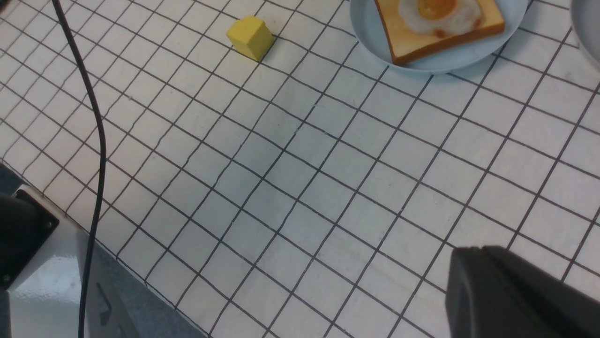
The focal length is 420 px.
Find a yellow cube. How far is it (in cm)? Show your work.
Location: (249, 34)
Edge pixels: (234, 23), (267, 49)
Size in pixels = sqrt((267 - 234)**2 + (49 - 23)**2) = 42 px
Real size ~ 4.8 cm
Depth = focal length * real size / size in pixels = 420 * 4.8 / 42 = 48.0 cm
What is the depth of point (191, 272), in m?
0.445
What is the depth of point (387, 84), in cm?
46.5
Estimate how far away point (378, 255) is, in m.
0.404
